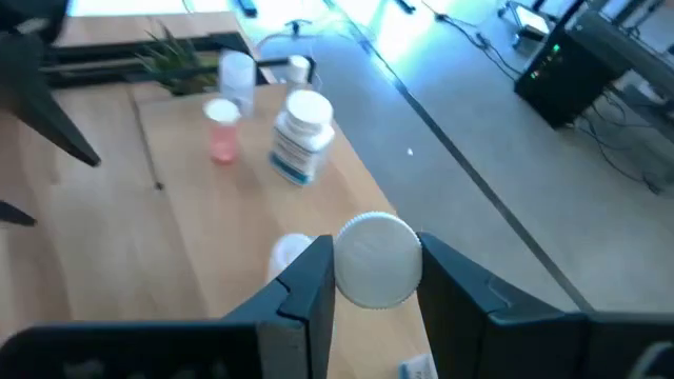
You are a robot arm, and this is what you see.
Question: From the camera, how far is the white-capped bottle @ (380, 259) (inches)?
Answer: I'd say 3.8 in.

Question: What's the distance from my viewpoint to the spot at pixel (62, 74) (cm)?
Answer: Depth: 50.2 cm.

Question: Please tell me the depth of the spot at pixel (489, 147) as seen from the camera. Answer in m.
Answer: The spot at pixel (489, 147) sits about 2.064 m away.

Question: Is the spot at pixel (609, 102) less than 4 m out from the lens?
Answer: yes

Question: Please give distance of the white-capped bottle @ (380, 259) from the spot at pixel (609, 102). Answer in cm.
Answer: 340.5 cm

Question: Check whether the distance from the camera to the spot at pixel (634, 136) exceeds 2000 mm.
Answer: yes

